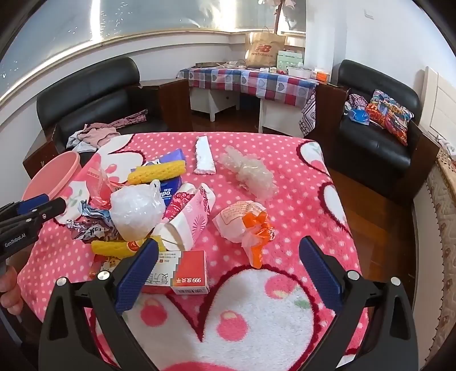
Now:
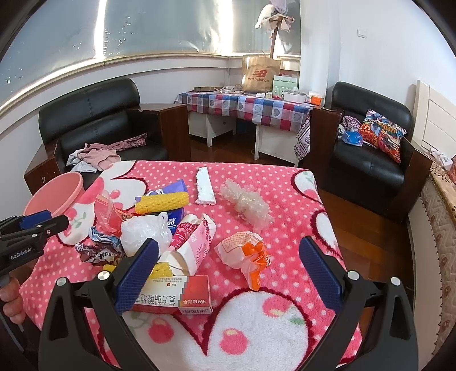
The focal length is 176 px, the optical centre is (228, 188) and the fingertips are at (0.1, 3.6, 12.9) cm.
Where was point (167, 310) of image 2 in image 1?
[160, 289]
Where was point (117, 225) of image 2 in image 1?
[108, 197]
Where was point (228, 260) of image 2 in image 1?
[228, 234]
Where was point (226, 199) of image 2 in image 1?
[226, 168]
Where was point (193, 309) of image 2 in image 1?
[187, 289]
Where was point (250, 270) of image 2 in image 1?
[251, 245]
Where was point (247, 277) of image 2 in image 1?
[248, 252]
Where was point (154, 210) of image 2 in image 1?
[148, 179]
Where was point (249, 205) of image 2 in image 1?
[251, 173]
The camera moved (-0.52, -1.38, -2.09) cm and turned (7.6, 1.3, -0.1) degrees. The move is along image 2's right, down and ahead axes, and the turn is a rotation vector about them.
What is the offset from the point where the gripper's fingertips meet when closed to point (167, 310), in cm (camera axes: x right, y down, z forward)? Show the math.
Match in image 1: (160, 289)
Lens distortion: significant, but it mostly cancels in the depth
Corrected for the turn = (160, 289) rotated by (-7.6, -1.3, 0.1) degrees = (149, 324)
Shift in x = 149 - 167 = -18 px
Pixels from centre = 149 - 228 = -79 px
Depth = (focal length * move right - pixels from centre * move ahead) / shift = (176 * (-0.52) - (-79) * (-2.09)) / (-18) = (-91.52 - 165.11) / (-18) = -256.63 / (-18) = 14.3 cm
Right of the camera: about -6.3 cm
Down from the camera: about 12.7 cm
Offset = (right, down, depth) - fingertips = (-6.3, 12.7, 14.3) - (0.1, 3.6, 12.9) = (-6.4, 9.1, 1.4) cm
Would the fingertips close on that exact spot? no
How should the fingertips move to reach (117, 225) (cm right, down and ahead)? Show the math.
Match in image 1: (108, 197)
Lens distortion: too large to triangulate
Depth by eye: about 18.3 cm
Right of the camera: about -13.7 cm
Down from the camera: about 4.6 cm
Offset = (right, down, depth) - fingertips = (-13.7, 4.6, 18.3) - (0.1, 3.6, 12.9) = (-13.8, 1.0, 5.4) cm
Would the fingertips close on that exact spot? no
